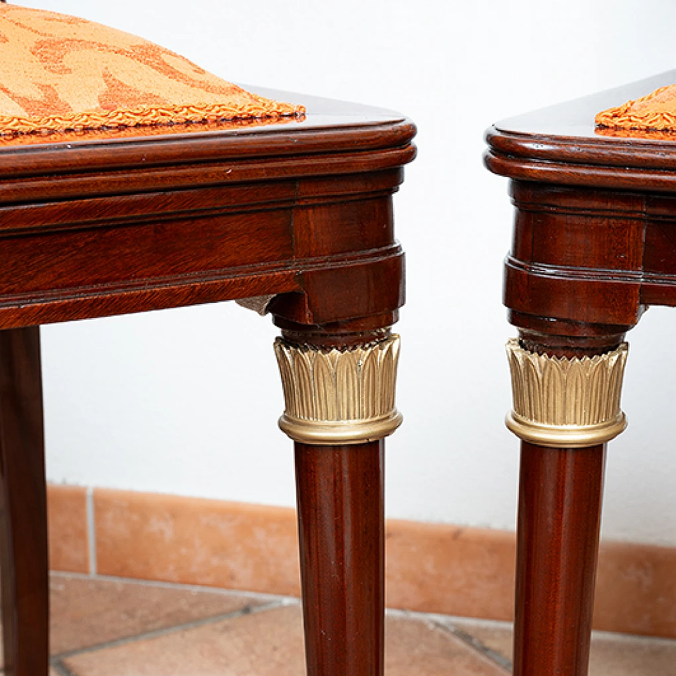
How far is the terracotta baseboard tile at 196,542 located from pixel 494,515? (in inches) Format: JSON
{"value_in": 10.8}
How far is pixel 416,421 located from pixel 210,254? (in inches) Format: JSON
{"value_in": 28.9}
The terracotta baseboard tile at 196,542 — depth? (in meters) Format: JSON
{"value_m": 1.808}
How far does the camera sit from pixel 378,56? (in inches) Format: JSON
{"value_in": 63.9}
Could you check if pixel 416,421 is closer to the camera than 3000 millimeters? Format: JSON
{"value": true}
